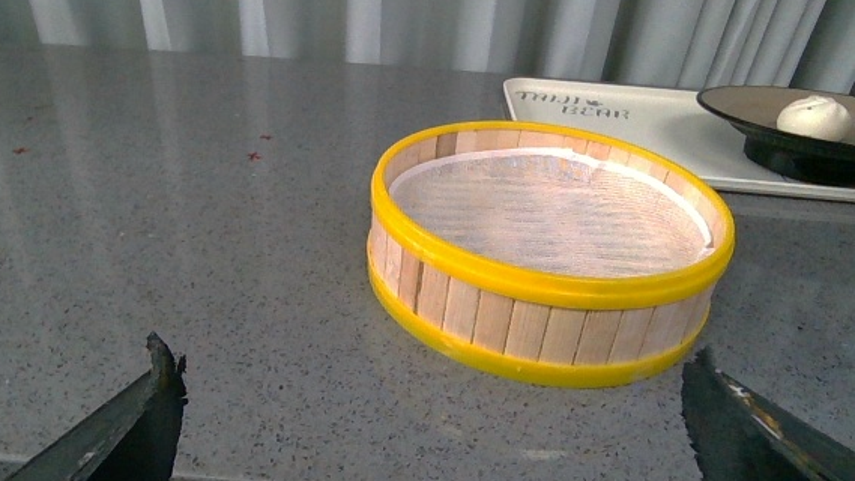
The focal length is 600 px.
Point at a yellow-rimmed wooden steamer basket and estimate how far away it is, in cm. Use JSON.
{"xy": [606, 308], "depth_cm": 28.6}
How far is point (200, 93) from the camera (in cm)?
70.5
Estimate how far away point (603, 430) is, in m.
0.289
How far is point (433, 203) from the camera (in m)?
0.421
